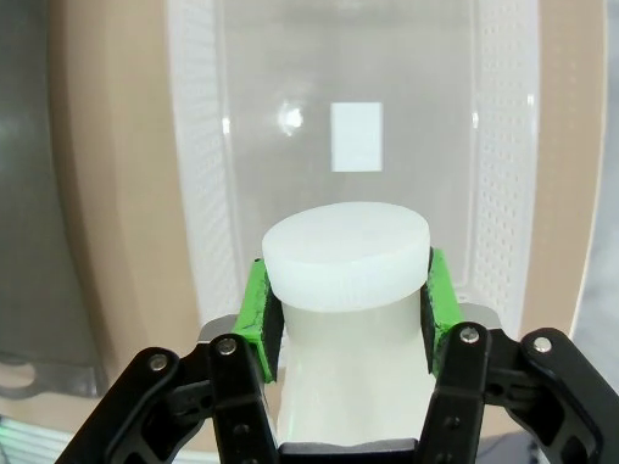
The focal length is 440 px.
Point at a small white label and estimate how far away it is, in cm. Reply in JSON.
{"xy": [357, 122], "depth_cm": 31.8}
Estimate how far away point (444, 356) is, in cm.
9.9
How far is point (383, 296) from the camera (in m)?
0.120
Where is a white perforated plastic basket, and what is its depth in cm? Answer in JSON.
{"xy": [355, 40], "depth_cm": 30.6}
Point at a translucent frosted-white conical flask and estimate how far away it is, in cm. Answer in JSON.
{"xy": [349, 262], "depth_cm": 11.7}
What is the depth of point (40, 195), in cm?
30.8
